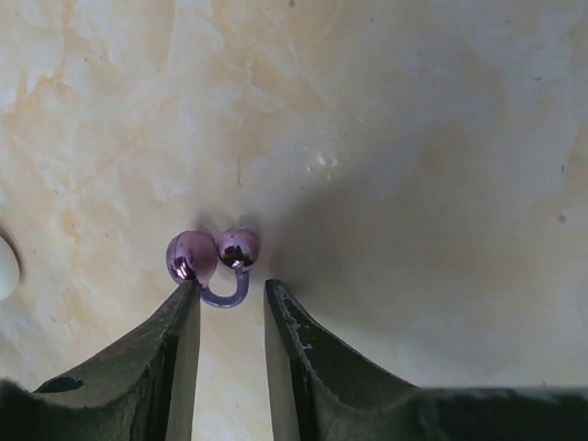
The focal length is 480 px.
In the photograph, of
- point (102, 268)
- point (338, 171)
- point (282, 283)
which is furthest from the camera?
point (102, 268)

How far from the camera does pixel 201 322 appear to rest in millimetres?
177

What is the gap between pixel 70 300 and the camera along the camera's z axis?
222 millimetres

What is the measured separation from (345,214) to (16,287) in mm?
191

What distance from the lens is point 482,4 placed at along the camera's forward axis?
95 millimetres

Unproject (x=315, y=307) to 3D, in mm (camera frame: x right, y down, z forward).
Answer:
(6, 26, 146)

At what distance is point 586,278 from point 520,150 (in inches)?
1.20

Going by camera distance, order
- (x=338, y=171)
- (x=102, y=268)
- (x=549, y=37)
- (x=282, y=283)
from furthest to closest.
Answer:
1. (x=102, y=268)
2. (x=282, y=283)
3. (x=338, y=171)
4. (x=549, y=37)

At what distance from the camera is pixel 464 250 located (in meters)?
0.116

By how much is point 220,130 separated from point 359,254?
52 millimetres

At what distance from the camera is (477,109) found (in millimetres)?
103

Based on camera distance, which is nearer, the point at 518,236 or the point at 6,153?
the point at 518,236

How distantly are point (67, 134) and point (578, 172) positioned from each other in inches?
6.33

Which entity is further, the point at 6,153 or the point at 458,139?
the point at 6,153

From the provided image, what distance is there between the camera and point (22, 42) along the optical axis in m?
0.165

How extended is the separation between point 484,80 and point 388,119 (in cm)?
2.1

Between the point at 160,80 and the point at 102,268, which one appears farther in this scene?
the point at 102,268

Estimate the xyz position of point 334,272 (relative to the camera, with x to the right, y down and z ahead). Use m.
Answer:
(0.011, 0.015, 0.137)

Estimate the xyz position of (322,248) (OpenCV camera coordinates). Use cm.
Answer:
(0.8, 0.8, 13.6)

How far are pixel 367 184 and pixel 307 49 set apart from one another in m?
0.036

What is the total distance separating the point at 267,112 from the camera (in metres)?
0.127

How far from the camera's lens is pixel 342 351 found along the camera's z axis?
9.2cm

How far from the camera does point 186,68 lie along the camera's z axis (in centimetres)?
13.4
